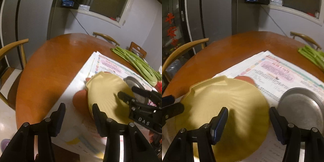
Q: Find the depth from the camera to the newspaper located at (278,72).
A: about 23.3 centimetres
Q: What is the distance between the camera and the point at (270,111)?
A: about 10.4 centimetres
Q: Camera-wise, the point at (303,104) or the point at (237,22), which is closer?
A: the point at (303,104)
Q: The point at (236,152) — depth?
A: about 7.9 centimetres
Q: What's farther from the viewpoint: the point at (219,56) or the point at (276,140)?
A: the point at (219,56)
